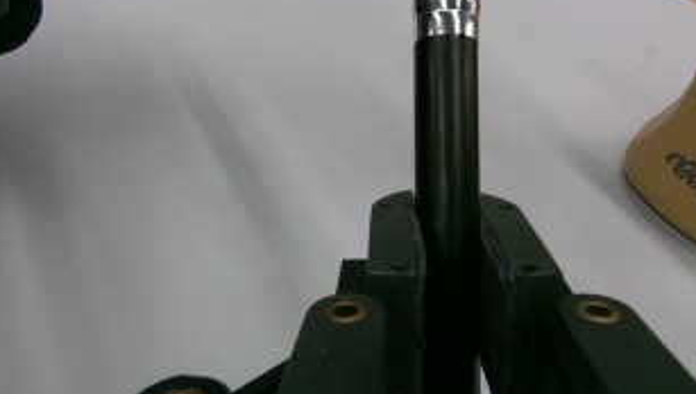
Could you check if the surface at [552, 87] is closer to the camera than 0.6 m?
yes
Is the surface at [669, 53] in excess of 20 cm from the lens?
yes
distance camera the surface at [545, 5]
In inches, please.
Approximately 14.0 in.
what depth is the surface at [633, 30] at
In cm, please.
About 34.1 cm from the camera.
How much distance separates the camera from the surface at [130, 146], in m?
Its depth is about 0.248 m.
